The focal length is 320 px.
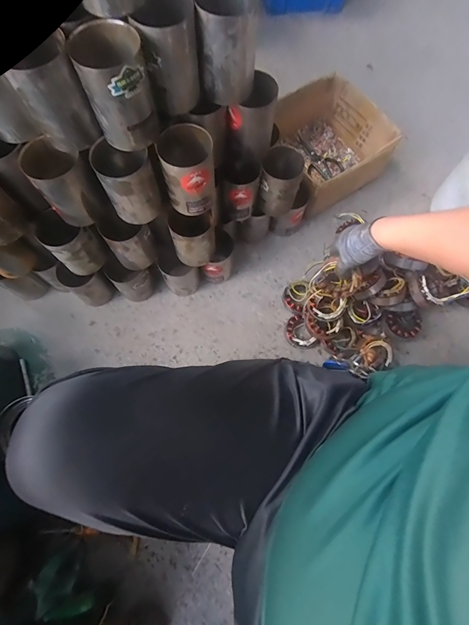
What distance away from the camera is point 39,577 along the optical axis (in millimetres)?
601

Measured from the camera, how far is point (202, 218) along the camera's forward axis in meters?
0.674

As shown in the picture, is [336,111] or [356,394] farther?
[336,111]

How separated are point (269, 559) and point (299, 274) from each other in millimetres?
694

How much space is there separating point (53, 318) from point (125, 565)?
58.1 centimetres

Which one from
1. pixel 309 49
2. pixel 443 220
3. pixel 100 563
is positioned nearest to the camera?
pixel 443 220

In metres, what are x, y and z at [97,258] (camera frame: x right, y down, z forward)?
(-0.295, -0.118, 0.702)

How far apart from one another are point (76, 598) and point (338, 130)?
1324 millimetres

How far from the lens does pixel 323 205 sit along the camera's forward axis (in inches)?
34.01

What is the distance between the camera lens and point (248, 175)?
720mm

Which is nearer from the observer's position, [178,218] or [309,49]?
[178,218]

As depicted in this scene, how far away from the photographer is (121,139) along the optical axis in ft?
1.644

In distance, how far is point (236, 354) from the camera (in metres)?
0.822

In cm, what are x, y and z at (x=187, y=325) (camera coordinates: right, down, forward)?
(-12.3, 3.3, 84.0)

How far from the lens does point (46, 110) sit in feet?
1.487

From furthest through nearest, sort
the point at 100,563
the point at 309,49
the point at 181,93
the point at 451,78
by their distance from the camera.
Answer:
the point at 451,78 > the point at 309,49 > the point at 100,563 > the point at 181,93

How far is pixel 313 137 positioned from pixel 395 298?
0.600 metres

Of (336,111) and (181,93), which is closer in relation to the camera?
(181,93)

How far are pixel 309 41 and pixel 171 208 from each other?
1021 millimetres

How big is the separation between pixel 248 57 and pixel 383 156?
22.10 inches

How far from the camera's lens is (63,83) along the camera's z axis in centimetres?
44.6

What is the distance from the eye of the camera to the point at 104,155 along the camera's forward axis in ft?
1.787

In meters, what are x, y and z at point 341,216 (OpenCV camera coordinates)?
(0.296, -0.266, 0.899)
